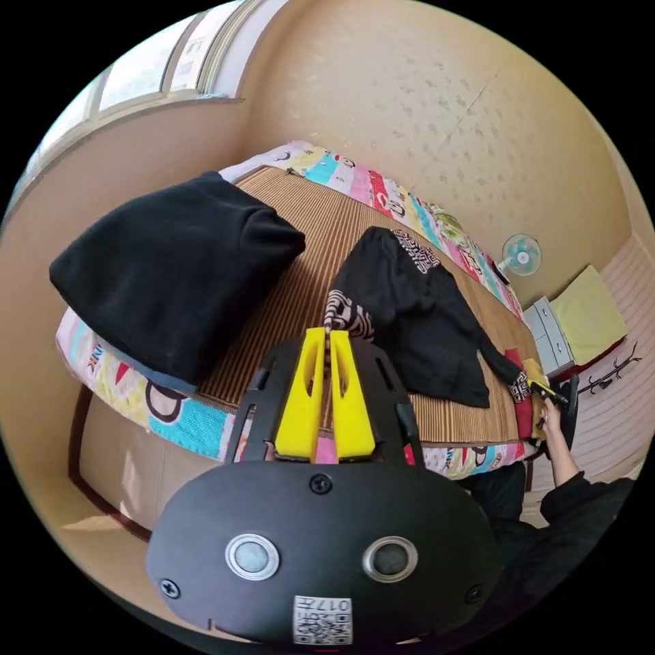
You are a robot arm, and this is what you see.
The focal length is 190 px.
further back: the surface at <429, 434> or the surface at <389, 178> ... the surface at <389, 178>
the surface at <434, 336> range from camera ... 43.3 cm
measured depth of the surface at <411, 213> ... 95.8 cm
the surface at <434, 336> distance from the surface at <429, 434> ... 23.0 cm
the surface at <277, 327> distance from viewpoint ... 32.9 cm
